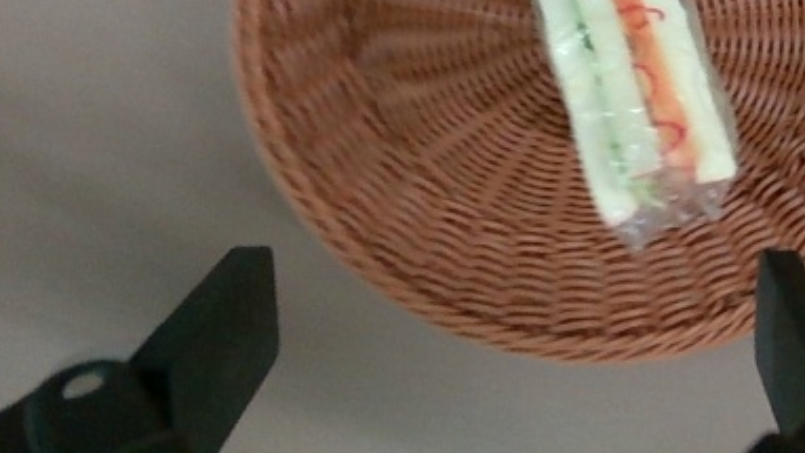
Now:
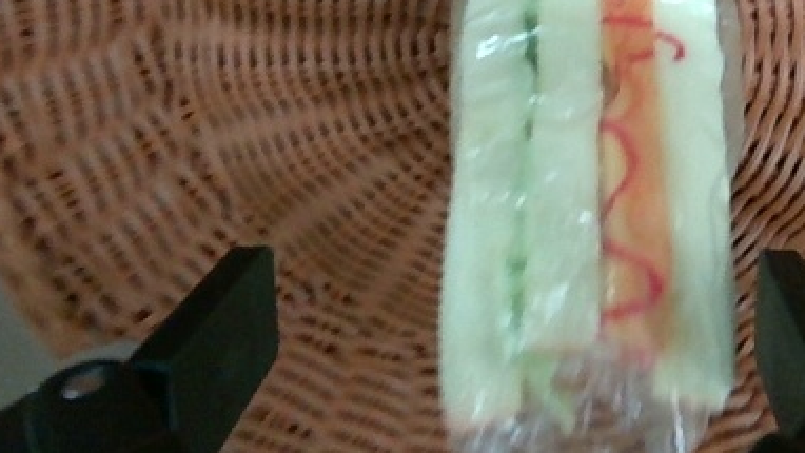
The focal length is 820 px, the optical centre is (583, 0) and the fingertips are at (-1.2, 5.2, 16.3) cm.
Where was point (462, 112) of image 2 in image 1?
[564, 83]
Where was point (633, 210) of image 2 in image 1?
[661, 101]
